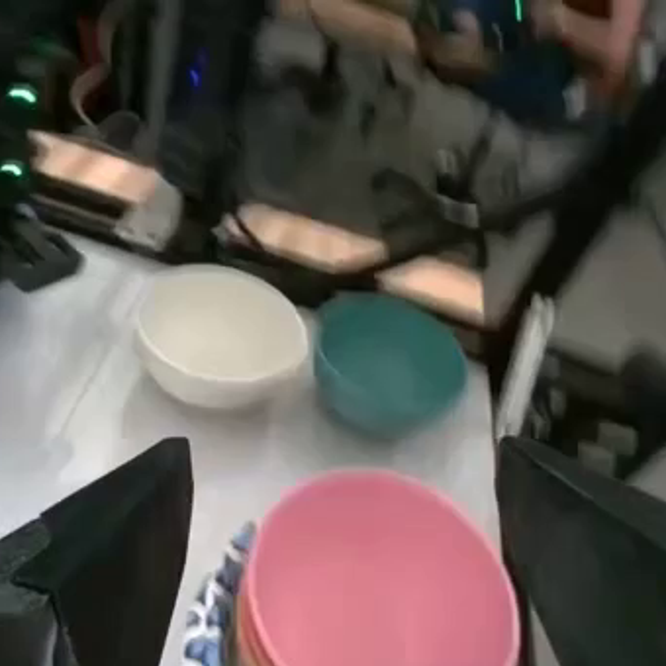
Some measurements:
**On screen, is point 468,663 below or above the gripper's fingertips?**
Below.

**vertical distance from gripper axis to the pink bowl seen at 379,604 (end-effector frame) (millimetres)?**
Down 228mm.

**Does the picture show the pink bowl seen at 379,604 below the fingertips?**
Yes.

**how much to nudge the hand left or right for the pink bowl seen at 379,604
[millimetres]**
Right 48mm.

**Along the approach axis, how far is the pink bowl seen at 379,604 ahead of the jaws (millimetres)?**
Roughly 226mm.

